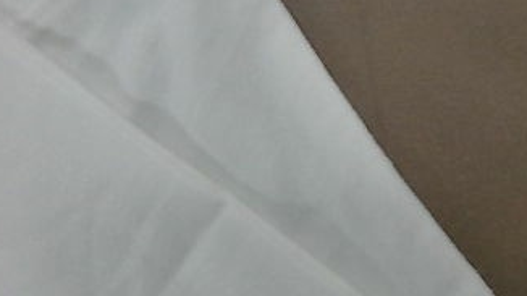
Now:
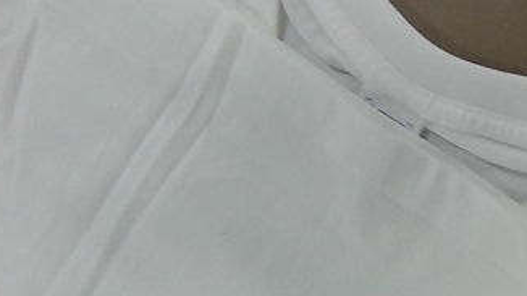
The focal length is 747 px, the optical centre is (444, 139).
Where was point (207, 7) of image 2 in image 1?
out of view
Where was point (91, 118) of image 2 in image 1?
out of view
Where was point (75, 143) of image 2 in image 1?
out of view
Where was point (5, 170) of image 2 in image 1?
out of view
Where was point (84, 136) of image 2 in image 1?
out of view
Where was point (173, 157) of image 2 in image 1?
out of view
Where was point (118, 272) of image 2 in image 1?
out of view
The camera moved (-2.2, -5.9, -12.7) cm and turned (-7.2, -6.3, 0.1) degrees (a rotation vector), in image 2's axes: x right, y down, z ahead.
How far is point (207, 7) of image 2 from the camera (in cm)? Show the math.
Match in image 1: out of view, so can't triangulate
Depth ≈ 31.6 cm
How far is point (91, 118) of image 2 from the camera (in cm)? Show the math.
Match in image 1: out of view, so can't triangulate
Depth ≈ 33.6 cm
